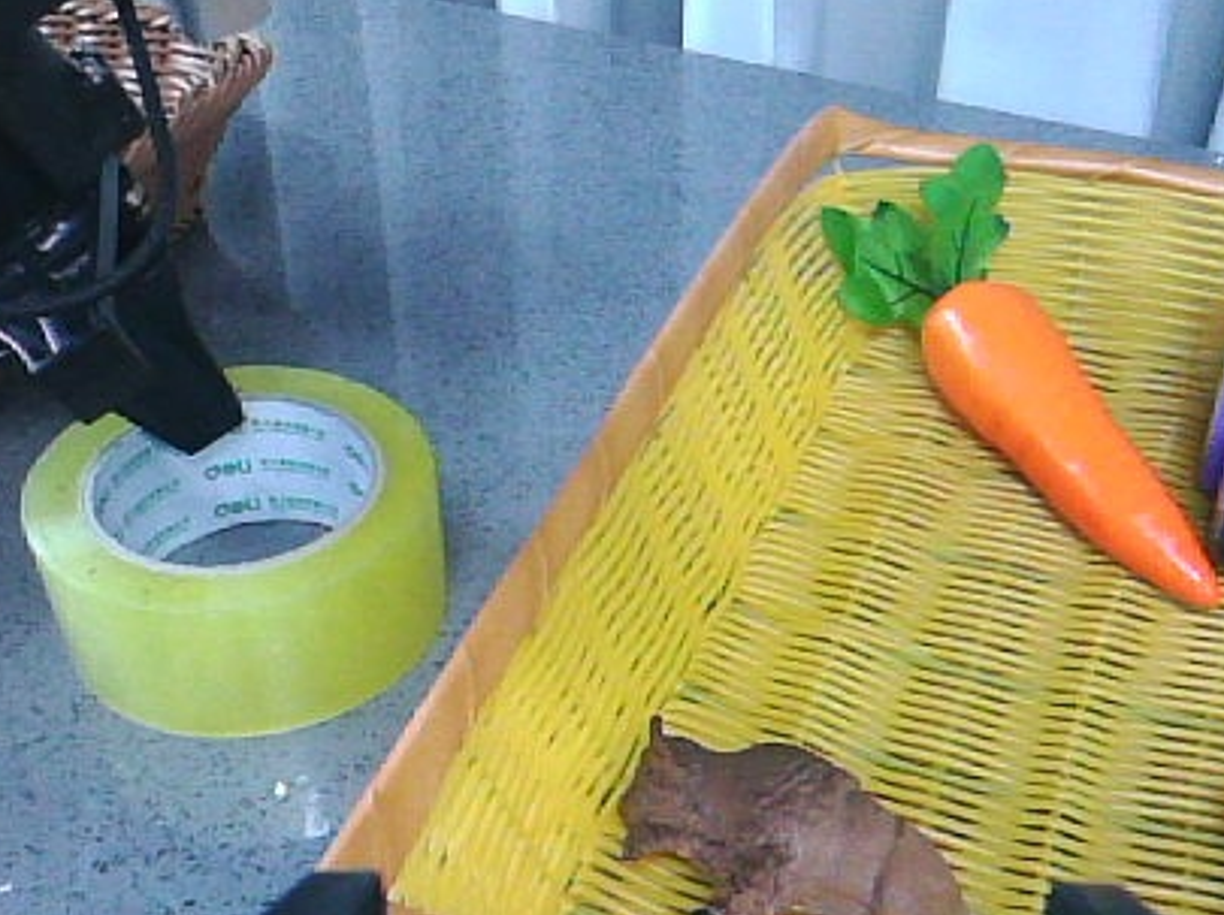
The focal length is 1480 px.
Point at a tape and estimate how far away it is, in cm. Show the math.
Pixel: (258, 644)
Edge pixels: (57, 623), (436, 487)
Size in the image = √((436 − 57)² + (623 − 487)²) = 403 px
Real size ≈ 10.7 cm
Depth = focal length × real size ÷ size in the image = 1480 × 10.7 ÷ 403 = 39.3 cm
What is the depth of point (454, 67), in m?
0.71
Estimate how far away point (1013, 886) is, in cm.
37.1
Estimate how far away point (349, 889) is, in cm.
10.8
